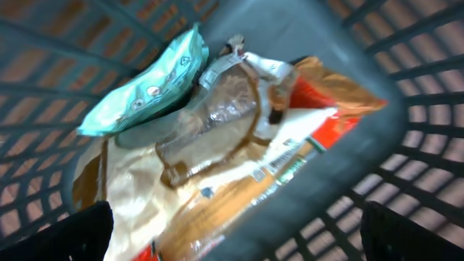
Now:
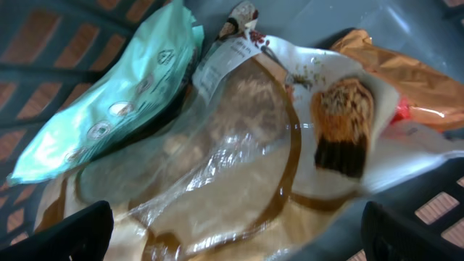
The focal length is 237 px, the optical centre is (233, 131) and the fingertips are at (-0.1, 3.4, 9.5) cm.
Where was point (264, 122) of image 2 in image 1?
[240, 99]
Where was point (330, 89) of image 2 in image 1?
[280, 83]
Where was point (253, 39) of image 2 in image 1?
[239, 54]
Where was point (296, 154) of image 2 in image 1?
[257, 117]
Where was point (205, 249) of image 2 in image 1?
[201, 169]
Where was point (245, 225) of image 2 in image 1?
[225, 154]
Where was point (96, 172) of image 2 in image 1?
[128, 136]
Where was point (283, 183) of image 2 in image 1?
[249, 132]
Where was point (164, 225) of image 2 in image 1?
[176, 160]
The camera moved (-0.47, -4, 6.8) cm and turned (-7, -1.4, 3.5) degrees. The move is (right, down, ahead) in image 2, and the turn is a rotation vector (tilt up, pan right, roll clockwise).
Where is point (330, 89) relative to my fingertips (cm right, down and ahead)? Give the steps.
In image 1: (280, 83)
Lens distortion: small
With the camera's turn undone = (280, 83) rotated by (7, 1.4, -3.5) degrees = (284, 48)
Parallax in x = 284 - 330 = -46 px
Pixels from centre = 284 - 233 = 51 px
Depth = (focal length * move right - pixels from centre * move ahead) / parallax = (237 * (-0.47) - 51 * 6.8) / (-46) = (-111.39 - 346.8) / (-46) = -458.19 / (-46) = 10.0 cm
Right of the camera = (x - centre x) * depth / focal length = (330 - 233) * 10.0 / 237 = 4.1 cm
Down from the camera = (y - centre y) * depth / focal length = (89 - 131) * 10.0 / 237 = -1.8 cm
From the fingertips = (right, down, depth) - fingertips = (4.1, -1.8, 10.0) - (-0.1, 3.4, 9.5) = (4.2, -5.2, 0.5) cm
Between the fingers? no
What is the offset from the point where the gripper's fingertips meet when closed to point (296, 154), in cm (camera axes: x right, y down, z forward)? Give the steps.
In image 1: (257, 117)
Lens distortion: small
With the camera's turn undone = (257, 117) rotated by (7, 1.4, -3.5) degrees = (261, 86)
Parallax in y = 86 - 154 = -68 px
Pixels from centre = 86 - 131 = -45 px
Depth = (focal length * move down - pixels from centre * move ahead) / parallax = (237 * (-4) - (-45) * 6.8) / (-68) = (-948 - (-306)) / (-68) = -642 / (-68) = 9.4 cm
Right of the camera = (x - centre x) * depth / focal length = (296 - 233) * 9.4 / 237 = 2.5 cm
Down from the camera = (y - centre y) * depth / focal length = (154 - 131) * 9.4 / 237 = 0.9 cm
From the fingertips = (right, down, depth) - fingertips = (2.5, 0.9, 9.4) - (-0.1, 3.4, 9.5) = (2.6, -2.5, -0.1) cm
Between the fingers? no
